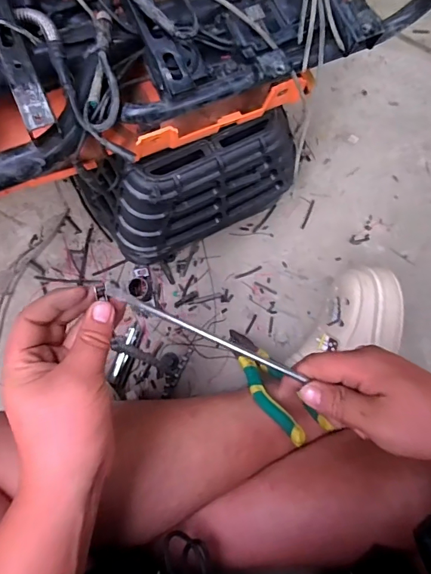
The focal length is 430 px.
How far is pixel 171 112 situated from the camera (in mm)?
359

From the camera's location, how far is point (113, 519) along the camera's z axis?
39.1 cm

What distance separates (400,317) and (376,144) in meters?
0.316

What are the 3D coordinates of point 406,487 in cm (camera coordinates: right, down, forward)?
(17.5, 18.1, 43.5)

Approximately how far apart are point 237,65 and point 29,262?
408 mm

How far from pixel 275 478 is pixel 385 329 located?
0.678 ft

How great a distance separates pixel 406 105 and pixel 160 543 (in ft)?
2.318

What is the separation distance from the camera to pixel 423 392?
0.330 metres

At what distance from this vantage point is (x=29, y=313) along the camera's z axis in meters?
0.296

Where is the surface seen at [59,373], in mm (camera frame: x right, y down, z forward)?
(-103, 55, 285)

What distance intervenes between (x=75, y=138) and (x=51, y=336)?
0.175 m

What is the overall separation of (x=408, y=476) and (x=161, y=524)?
0.765 ft

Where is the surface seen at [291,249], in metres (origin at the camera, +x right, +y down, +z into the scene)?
(0.112, -0.060, 0.644)

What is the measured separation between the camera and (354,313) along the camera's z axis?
0.529 m

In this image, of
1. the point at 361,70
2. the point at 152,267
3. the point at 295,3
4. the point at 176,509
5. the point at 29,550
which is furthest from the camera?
the point at 361,70

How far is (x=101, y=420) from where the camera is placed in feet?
0.947

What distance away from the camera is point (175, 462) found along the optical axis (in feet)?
1.405

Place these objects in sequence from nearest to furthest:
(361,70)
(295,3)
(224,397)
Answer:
(295,3)
(224,397)
(361,70)

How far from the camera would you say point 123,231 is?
19.99 inches

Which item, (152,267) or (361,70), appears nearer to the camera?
(152,267)

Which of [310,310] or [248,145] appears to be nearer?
[248,145]

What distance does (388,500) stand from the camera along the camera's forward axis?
0.440 metres

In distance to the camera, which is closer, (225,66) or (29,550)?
(29,550)
